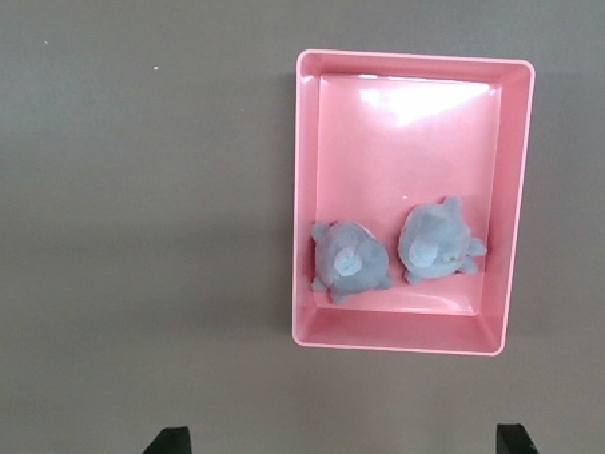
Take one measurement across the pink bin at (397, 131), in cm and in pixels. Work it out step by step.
Real size ≈ 24.5 cm
Opposite edges: (295, 196), (518, 208)
Size in the image = √((518 − 295)² + (208 − 196)²) = 223 px
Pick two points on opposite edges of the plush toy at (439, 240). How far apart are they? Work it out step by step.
Real size ≈ 8.6 cm
Opposite edges: (431, 203), (448, 275)
Size in the image = √((448 − 431)² + (275 − 203)²) = 74 px
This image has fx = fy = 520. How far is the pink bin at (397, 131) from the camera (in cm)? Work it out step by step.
Depth = focal length × real size / size in the image = 520 × 24.5 / 223 = 57.1 cm
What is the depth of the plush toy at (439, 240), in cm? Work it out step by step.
Depth = focal length × real size / size in the image = 520 × 8.6 / 74 = 60.4 cm
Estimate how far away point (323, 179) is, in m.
0.646
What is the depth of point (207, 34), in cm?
60.8
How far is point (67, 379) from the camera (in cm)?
71.7
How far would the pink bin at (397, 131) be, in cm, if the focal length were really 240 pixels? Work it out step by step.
Depth = focal length × real size / size in the image = 240 × 24.5 / 223 = 26.4 cm
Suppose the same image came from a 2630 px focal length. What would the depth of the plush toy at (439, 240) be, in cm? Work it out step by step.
Depth = focal length × real size / size in the image = 2630 × 8.6 / 74 = 305.6 cm
